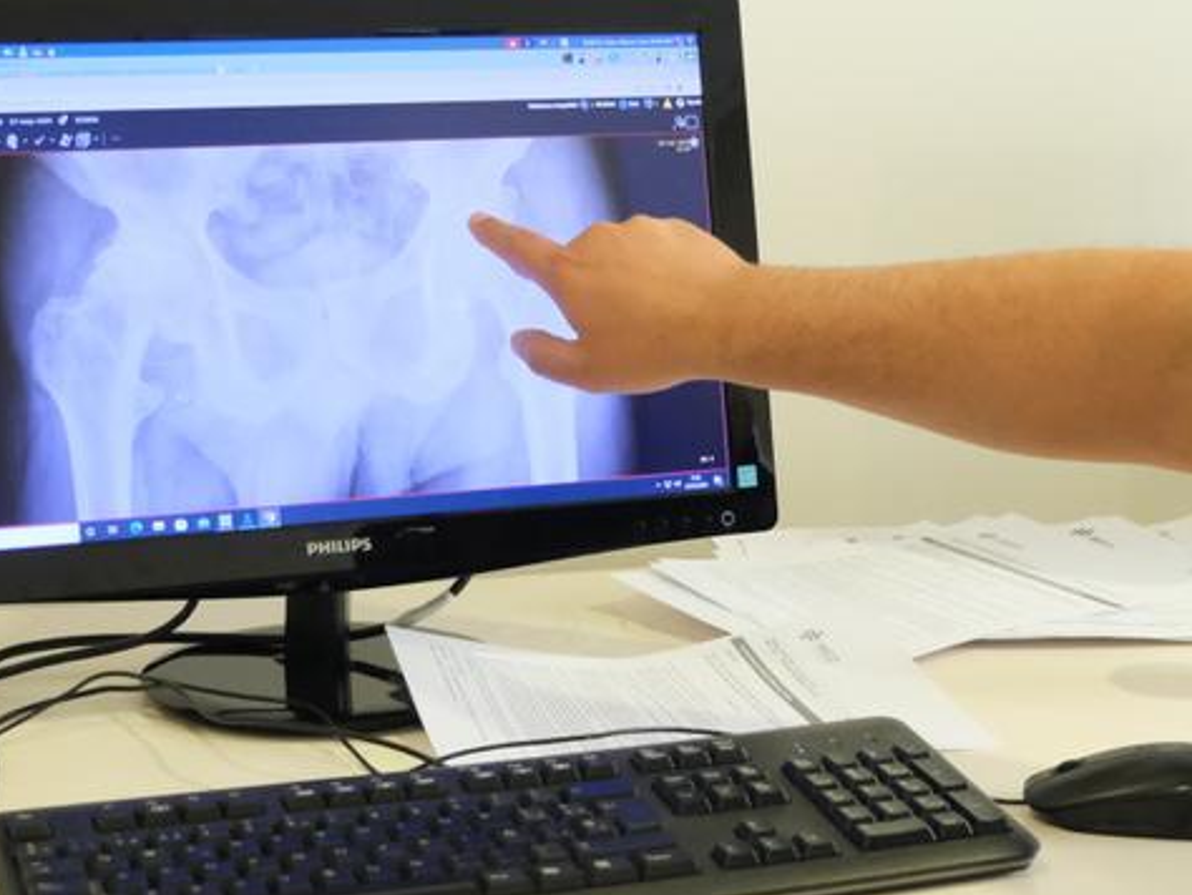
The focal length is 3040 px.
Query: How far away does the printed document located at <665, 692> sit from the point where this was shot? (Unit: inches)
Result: 57.5
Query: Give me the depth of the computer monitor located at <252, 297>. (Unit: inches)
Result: 57.7
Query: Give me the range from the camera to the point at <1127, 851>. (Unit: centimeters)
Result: 128.3
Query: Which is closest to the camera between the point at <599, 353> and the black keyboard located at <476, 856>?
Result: black keyboard located at <476, 856>
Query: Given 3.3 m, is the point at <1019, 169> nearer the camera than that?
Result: yes
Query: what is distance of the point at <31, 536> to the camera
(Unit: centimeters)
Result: 142.4
